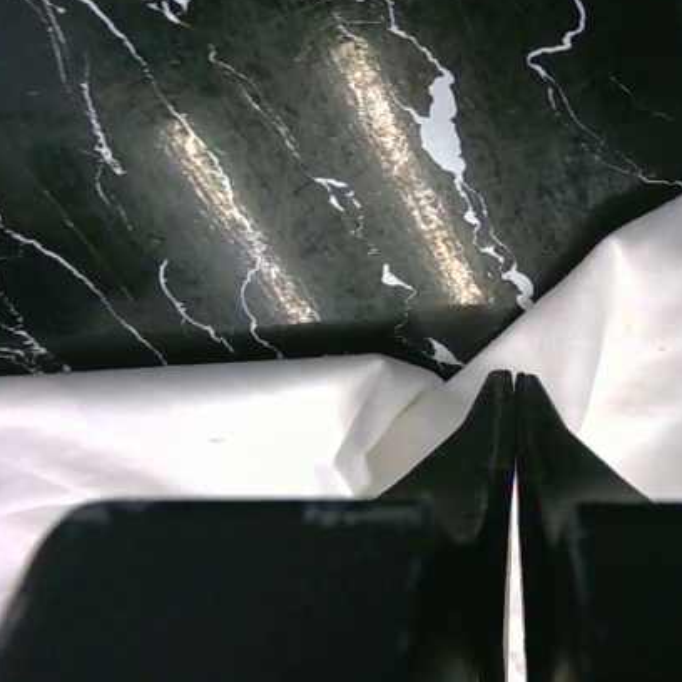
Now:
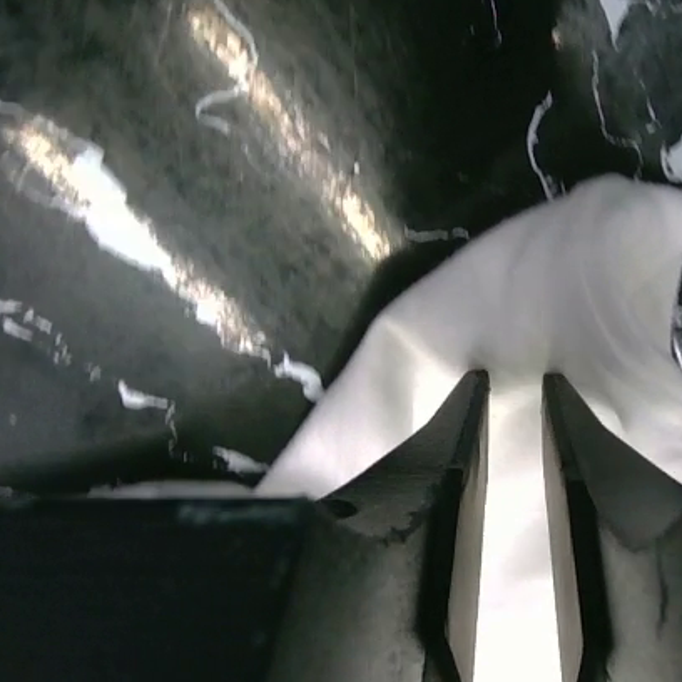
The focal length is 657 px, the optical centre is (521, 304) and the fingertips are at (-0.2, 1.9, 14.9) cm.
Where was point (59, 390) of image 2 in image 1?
[342, 261]
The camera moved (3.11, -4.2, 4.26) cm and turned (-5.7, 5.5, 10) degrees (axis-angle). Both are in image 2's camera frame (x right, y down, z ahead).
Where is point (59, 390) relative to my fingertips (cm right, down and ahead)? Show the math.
Match in image 1: (342, 261)
Lens distortion: small
With the camera's turn undone = (342, 261) rotated by (5.7, -5.5, -10) degrees = (260, 231)
Disparity in x = 260 - 59 = 201 px
Pixels from centre = 260 - 521 = -261 px
Depth = (focal length × move right - pixels from centre × move ahead) / disparity = (657 × 3.11 - (-261) × 4.26) / 201 = (2043.27 - (-1111.86)) / 201 = 3155.13 / 201 = 15.7 cm
Right of the camera ≈ -11.2 cm
Down from the camera ≈ 2.1 cm
From the fingertips = (right, down, depth) - fingertips = (-11.2, 2.1, 15.7) - (-0.2, 1.9, 14.9) = (-11.0, 0.2, 0.8) cm
Between the fingers? no
